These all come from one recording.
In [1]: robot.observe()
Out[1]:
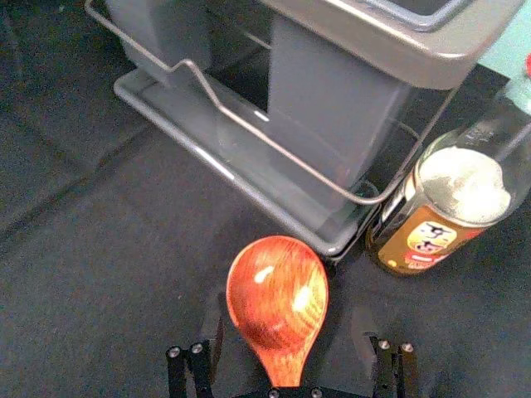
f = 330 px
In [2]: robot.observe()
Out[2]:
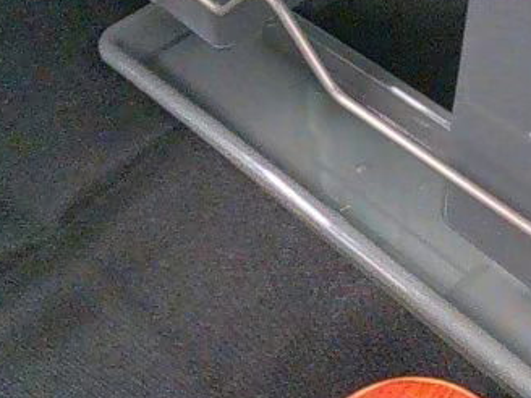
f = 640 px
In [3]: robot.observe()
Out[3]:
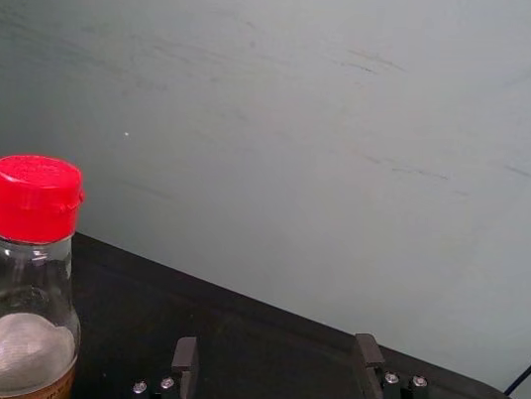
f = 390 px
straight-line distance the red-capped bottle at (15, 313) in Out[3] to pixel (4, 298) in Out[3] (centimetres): 0.7
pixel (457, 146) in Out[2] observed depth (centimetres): 14.8
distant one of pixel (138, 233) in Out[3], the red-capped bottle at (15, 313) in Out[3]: pixel (138, 233) in Out[3]
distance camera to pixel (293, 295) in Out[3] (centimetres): 76.1
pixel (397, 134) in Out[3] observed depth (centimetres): 63.2
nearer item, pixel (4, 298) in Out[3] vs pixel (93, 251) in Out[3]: pixel (4, 298) in Out[3]
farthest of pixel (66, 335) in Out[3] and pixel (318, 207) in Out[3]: pixel (318, 207) in Out[3]
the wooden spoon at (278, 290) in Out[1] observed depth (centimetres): 19.8
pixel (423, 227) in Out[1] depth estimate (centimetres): 16.5
